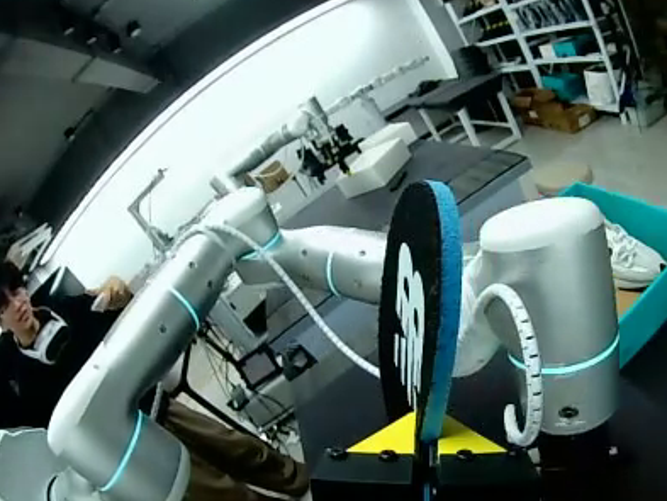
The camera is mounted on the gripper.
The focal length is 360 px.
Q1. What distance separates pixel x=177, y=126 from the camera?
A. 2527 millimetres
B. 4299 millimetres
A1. B.

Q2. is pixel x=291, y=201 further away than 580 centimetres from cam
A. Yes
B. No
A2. B.

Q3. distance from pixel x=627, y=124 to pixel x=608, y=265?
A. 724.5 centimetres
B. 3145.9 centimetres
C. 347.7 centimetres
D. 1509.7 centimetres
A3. C.

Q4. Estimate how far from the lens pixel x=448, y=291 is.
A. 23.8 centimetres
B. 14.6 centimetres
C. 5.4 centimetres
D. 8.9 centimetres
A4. D.

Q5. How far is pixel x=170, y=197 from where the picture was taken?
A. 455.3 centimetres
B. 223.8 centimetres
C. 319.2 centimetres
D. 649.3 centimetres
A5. A.

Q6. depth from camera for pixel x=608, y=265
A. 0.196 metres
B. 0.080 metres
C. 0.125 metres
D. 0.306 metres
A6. A.

